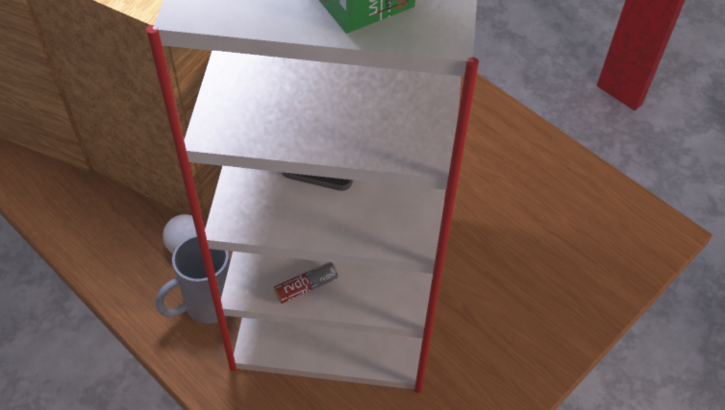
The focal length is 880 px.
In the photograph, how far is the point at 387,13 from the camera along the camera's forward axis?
0.641 m

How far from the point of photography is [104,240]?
1.201m

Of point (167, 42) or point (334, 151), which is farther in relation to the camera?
point (334, 151)

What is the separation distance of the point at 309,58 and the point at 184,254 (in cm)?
51.6

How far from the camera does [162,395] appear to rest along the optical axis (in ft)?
6.593

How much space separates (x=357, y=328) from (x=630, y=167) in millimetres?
1648

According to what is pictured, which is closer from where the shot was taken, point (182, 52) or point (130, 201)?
point (182, 52)

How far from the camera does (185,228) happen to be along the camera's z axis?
114.8 cm

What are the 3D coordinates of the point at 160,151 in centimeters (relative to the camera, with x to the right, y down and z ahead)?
(-25.8, -6.9, 112.5)

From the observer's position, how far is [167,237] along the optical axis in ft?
3.778

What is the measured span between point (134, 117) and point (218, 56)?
12.67 inches

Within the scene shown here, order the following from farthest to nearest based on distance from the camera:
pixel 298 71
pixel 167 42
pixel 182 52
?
pixel 182 52 → pixel 298 71 → pixel 167 42

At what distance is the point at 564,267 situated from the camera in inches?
46.78

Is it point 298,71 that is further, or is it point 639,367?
point 639,367

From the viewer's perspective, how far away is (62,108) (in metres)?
1.159

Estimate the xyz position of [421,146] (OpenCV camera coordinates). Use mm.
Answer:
(51, -50, 753)

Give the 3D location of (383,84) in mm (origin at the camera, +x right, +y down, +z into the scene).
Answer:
(19, -109, 794)

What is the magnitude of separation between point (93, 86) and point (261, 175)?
31.4cm

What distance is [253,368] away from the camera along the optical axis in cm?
108.7

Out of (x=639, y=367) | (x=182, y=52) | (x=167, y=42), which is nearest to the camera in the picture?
(x=167, y=42)

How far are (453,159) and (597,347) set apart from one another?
1.703 ft

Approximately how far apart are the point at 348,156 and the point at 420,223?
6.21 inches

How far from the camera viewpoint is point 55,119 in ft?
3.899
